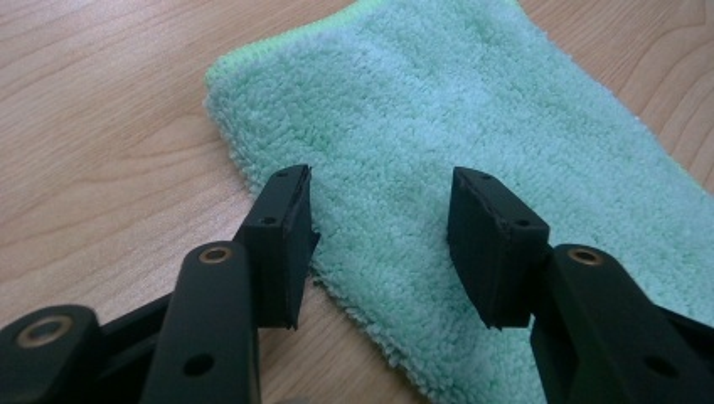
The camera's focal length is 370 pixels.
[request] What is the depth value of the spot at pixel (53, 344)?
[reply] 0.052 m
[request] Measure the straight-line distance from the spot at pixel (462, 197) to the spot at pixel (674, 61).
[reply] 0.159 m
[request] closer one? the spot at pixel (266, 27) / the spot at pixel (674, 61)
[reply] the spot at pixel (266, 27)
[request] Find the depth of the spot at pixel (341, 174).
[reply] 0.103 m
[request] how far behind the spot at pixel (462, 197), depth-wise, is the spot at pixel (344, 21)?
[reply] 0.032 m
